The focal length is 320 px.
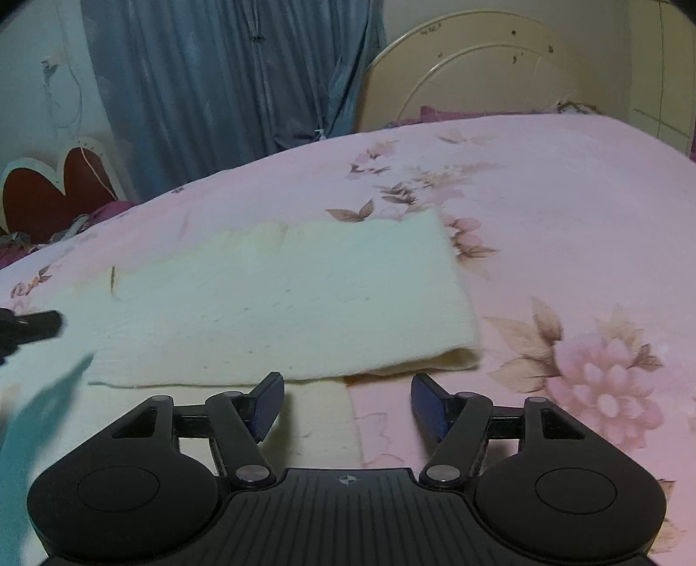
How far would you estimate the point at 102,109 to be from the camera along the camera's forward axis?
102.3 cm

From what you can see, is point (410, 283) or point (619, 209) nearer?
point (410, 283)

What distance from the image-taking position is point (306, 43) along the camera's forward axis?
1.066 m

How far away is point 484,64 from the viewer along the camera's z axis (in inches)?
46.63

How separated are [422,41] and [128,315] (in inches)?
62.05

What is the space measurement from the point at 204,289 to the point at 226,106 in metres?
1.312

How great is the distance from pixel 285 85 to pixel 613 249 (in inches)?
55.85

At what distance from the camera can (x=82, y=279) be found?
0.313 m

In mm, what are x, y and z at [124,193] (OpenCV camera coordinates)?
(-1167, -554, 1325)

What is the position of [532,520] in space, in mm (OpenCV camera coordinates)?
(32, 38, 40)

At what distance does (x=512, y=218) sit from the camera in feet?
0.852

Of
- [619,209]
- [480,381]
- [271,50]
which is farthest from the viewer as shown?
[271,50]

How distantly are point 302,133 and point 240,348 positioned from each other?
139.8 centimetres

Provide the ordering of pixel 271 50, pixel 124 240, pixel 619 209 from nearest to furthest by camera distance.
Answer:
1. pixel 619 209
2. pixel 124 240
3. pixel 271 50

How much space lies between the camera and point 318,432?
15.1 centimetres

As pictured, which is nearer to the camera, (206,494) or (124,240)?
(206,494)

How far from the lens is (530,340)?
16.9 cm

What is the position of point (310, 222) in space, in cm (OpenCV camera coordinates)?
(-3.6, -7.4, 30.1)

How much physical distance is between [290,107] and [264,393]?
1468 millimetres

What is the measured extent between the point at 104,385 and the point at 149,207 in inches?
13.07

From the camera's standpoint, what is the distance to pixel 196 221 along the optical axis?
0.347m

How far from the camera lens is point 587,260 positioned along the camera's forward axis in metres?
0.204

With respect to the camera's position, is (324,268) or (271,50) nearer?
(324,268)
